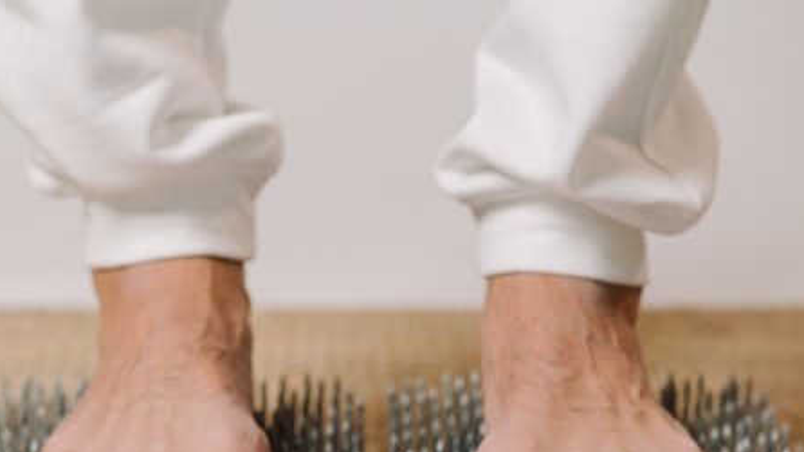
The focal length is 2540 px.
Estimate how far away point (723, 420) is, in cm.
129.0
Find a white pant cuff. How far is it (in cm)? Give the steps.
Pixel: (557, 242)
Endpoints: (476, 226), (644, 254)
Span in the image = √((644 − 476)² + (254 − 226)²) = 170 px
Actual span ≈ 8.3 cm
Distance = focal length × actual span ÷ span in the image = 2540 × 8.3 ÷ 170 = 124.0 cm
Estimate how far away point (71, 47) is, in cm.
119.2
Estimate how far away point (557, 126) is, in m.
1.186
